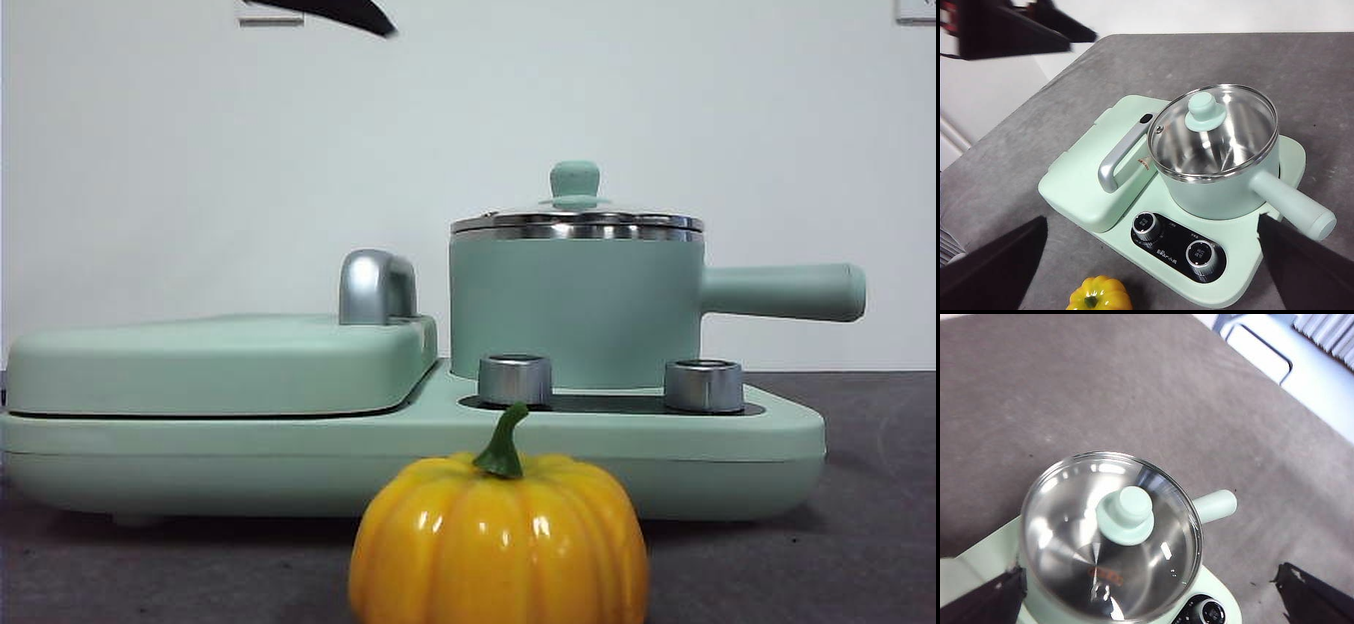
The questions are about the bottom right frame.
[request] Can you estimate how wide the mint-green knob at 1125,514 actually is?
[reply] I'd estimate 4.3 cm.
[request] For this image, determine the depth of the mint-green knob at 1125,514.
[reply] Roughly 25.7 cm.
